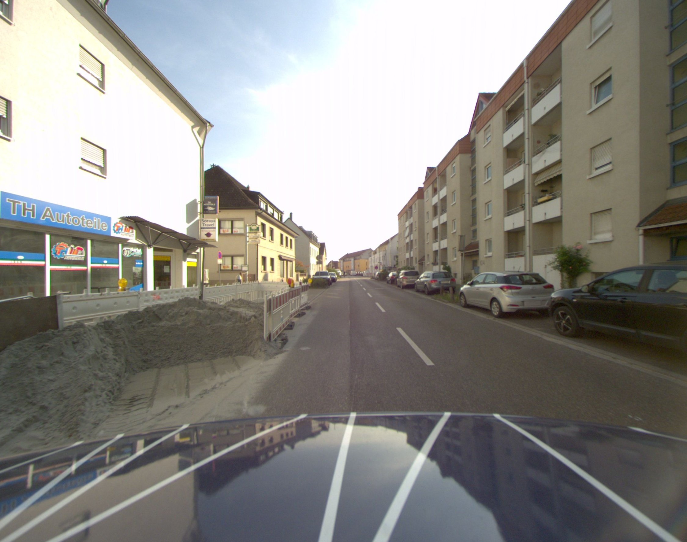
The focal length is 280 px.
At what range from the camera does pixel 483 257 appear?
20.8 metres

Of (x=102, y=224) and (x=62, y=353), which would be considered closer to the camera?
(x=62, y=353)

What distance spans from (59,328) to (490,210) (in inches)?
890

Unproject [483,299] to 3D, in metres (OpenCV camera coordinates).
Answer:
(4.76, 0.97, 9.19)

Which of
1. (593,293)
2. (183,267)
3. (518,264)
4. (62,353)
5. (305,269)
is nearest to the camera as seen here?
(62,353)

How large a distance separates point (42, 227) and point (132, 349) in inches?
205

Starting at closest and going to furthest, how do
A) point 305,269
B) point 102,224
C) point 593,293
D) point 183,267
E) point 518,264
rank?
point 593,293
point 102,224
point 183,267
point 518,264
point 305,269

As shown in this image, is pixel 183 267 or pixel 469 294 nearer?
pixel 469 294

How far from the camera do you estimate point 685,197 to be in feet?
29.0

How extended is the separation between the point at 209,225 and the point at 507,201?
59.9ft

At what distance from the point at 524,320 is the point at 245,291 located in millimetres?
9758

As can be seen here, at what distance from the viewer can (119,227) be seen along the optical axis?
9593 millimetres

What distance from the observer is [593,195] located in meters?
11.3

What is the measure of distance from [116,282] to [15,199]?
11.7 ft

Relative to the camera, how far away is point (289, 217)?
55329 millimetres

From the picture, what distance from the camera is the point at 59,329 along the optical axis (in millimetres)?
4518

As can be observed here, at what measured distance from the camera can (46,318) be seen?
13.8ft

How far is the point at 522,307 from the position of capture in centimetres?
793

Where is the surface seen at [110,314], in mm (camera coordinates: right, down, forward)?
(-4379, 831, 5428)

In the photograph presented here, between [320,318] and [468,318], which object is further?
[320,318]

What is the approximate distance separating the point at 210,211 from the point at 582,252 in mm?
17644

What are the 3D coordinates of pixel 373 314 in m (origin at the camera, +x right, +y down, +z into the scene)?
(1.15, 1.64, 10.34)

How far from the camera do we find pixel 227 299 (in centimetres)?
950
